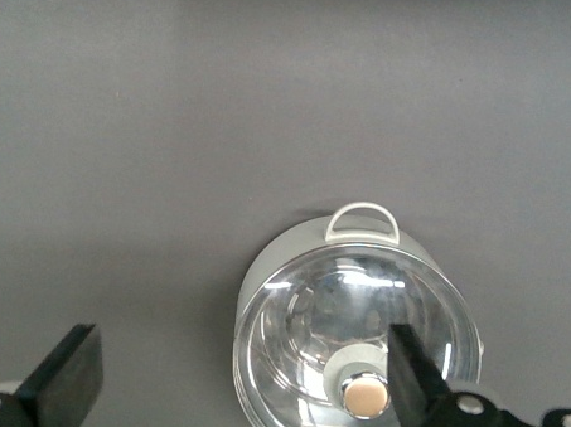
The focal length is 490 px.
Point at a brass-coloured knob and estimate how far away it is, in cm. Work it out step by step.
Location: (367, 399)
Edge pixels: (365, 374), (365, 418)
Span in pixels = 418 − 374 = 44 px
Real span ≈ 3.7 cm
Depth = focal length × real span ÷ span in pixels = 490 × 3.7 ÷ 44 = 41.2 cm
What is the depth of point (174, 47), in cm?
57.0
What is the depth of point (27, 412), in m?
0.112
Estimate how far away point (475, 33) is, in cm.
56.6
